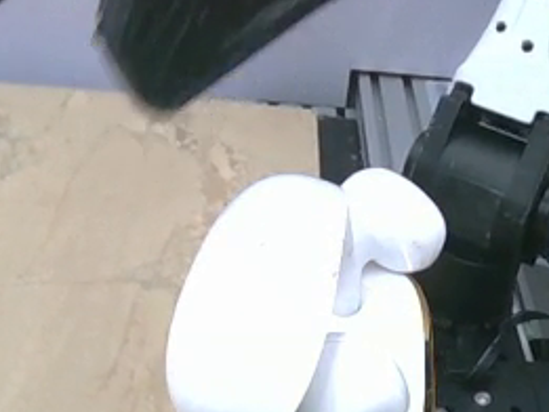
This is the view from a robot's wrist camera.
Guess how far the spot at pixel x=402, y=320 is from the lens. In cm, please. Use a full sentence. In this image, the depth of the spot at pixel x=402, y=320 is roughly 11.5 centimeters.
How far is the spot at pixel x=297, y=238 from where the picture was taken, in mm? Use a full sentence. The distance from the camera to the spot at pixel x=297, y=238 is 102 millimeters.
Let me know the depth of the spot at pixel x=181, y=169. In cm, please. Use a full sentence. In camera coordinates, the spot at pixel x=181, y=169 has a depth of 63.3 centimeters.
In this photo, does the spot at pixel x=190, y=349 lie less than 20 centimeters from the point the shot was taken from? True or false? true
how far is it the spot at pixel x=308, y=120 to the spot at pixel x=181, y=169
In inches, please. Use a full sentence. The distance separating the spot at pixel x=308, y=120 and the spot at pixel x=181, y=169 is roughly 4.9 inches.
